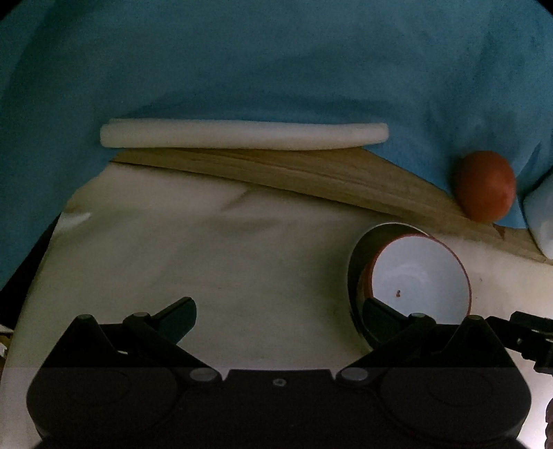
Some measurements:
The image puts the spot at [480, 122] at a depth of 17 cm.
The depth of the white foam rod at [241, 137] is 17 cm.
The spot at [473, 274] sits 25 cm from the camera.
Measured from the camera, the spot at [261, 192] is 22 cm away.
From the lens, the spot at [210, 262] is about 18 cm away.
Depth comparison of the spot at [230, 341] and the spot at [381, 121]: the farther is the spot at [381, 121].
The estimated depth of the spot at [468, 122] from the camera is 17 cm.
